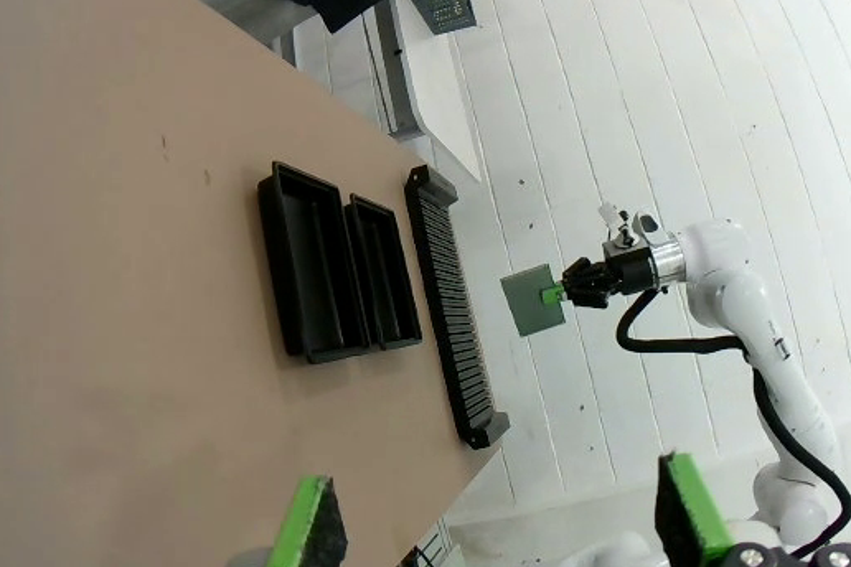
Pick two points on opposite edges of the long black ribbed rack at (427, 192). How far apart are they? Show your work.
True size ≈ 46.8 cm
Opposite edges: (423, 167), (487, 445)
Size in pixels = sqrt((487 - 423)^2 + (445 - 167)^2) = 285 px
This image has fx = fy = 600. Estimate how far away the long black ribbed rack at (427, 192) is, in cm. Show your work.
Depth = focal length * true size / size in pixels = 600 * 46.8 / 285 = 98.5 cm
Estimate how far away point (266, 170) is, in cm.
54.3
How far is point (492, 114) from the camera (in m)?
2.217
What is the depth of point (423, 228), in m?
0.959
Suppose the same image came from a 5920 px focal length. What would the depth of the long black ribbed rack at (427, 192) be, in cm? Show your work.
Depth = focal length * true size / size in pixels = 5920 * 46.8 / 285 = 972.1 cm
